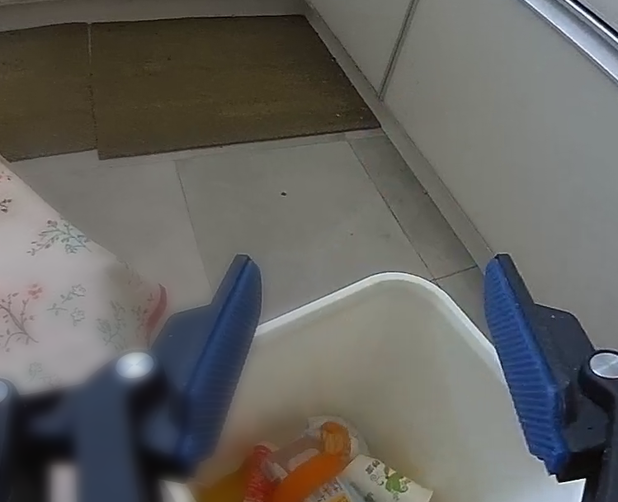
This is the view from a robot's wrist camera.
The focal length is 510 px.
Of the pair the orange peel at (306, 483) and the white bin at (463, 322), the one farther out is the orange peel.
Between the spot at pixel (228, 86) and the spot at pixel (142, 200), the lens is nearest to the spot at pixel (142, 200).
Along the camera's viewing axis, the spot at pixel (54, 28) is 34.1 inches out.
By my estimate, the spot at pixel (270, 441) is 18.9 inches from the camera.
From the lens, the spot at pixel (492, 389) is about 13.2 inches away.
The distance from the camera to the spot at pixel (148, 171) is 28.3 inches.
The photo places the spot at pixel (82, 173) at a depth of 27.0 inches.
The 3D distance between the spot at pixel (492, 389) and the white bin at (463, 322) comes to 2.1 inches.
